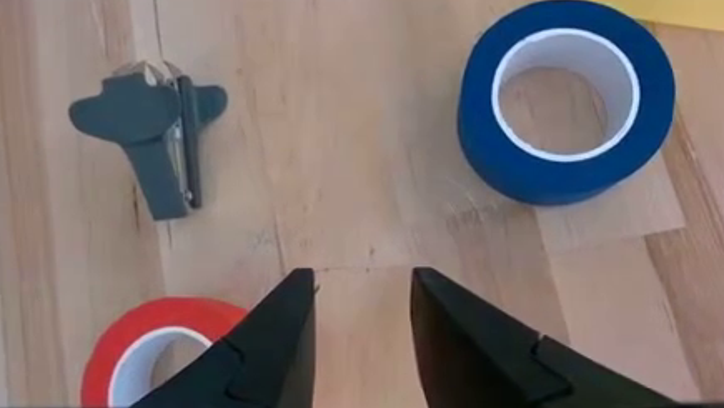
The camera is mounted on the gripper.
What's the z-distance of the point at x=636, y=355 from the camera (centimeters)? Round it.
17 cm.

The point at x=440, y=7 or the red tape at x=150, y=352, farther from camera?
The point at x=440, y=7.

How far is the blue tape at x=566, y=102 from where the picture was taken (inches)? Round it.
7 in.

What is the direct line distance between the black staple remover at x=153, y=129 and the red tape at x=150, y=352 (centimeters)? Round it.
7 cm.

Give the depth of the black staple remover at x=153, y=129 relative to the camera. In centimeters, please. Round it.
17 cm.

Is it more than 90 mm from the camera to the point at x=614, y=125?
Yes.

